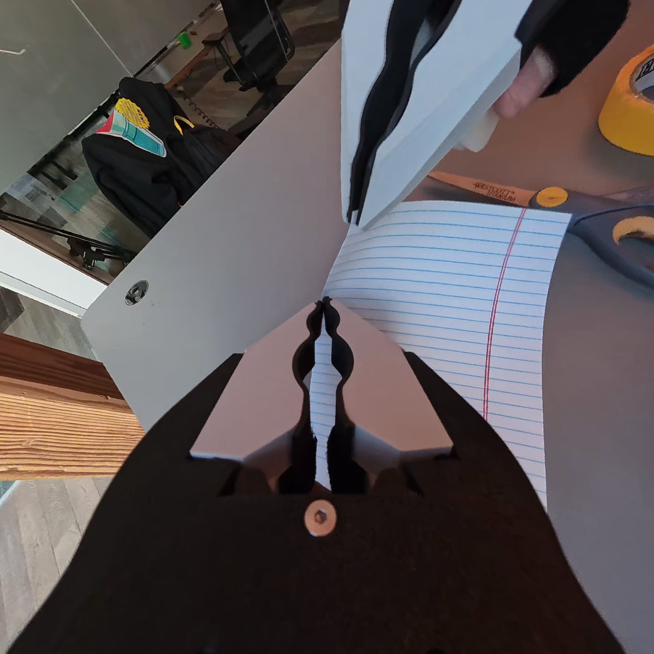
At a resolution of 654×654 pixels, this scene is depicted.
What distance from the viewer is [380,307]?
20.0 centimetres

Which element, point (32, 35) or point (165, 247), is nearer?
point (165, 247)

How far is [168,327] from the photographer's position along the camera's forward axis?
283 mm

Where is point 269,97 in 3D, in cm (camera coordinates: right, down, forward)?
(-51.7, -206.4, 247.2)

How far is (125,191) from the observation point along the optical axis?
0.877 m

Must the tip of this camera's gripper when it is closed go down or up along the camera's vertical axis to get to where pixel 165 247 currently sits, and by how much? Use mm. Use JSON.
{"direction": "up", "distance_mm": 88}

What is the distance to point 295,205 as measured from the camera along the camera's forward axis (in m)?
0.294

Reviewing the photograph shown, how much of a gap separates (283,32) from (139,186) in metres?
2.211

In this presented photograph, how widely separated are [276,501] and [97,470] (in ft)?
2.423

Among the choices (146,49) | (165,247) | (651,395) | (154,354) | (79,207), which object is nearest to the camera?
(651,395)

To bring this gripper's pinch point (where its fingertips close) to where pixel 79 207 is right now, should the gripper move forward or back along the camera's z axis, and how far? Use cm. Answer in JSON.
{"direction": "forward", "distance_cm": 327.2}

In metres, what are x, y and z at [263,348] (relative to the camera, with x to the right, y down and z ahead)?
(-0.023, 0.008, 0.098)

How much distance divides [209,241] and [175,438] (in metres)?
0.304

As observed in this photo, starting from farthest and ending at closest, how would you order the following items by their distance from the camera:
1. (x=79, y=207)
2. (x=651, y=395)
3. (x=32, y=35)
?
(x=79, y=207)
(x=32, y=35)
(x=651, y=395)

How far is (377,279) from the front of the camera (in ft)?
0.678

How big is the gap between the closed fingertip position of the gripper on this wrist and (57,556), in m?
2.203

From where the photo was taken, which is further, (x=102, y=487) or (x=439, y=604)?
(x=102, y=487)

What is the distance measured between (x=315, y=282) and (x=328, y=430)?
4.83 inches

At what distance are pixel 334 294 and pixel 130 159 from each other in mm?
996

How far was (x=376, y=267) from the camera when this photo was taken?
8.27 inches

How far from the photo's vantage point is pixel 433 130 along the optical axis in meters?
0.087

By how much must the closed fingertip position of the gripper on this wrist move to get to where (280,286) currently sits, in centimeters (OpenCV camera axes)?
(-4.2, -2.3, 9.9)

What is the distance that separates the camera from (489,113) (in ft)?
0.355

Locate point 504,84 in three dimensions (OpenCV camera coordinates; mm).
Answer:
(53, -73, 82)

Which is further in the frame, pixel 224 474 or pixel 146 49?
pixel 146 49

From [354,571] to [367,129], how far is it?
0.122 metres

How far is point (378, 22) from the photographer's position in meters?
0.088
